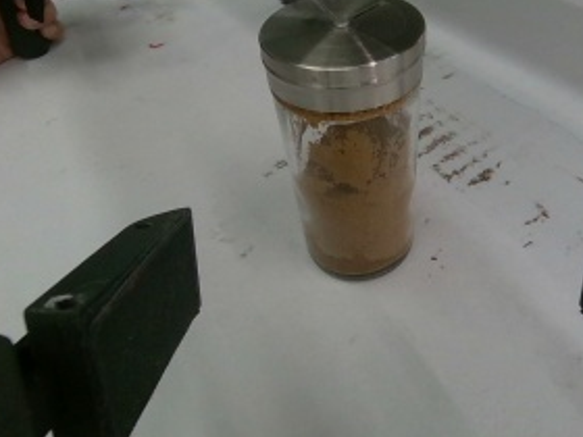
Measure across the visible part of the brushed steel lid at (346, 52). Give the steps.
True span: about 4.4 cm
Edge pixels: (263, 52), (423, 52)
Span in pixels = 423 - 263 = 160 px
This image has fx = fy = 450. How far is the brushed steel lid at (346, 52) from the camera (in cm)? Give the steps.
Depth = focal length * true span / span in pixels = 450 * 4.4 / 160 = 12.4 cm
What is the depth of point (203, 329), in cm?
17.9
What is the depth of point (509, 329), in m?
0.169
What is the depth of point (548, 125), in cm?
24.9
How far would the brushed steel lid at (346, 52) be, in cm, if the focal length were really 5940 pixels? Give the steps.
Depth = focal length * true span / span in pixels = 5940 * 4.4 / 160 = 163.4 cm
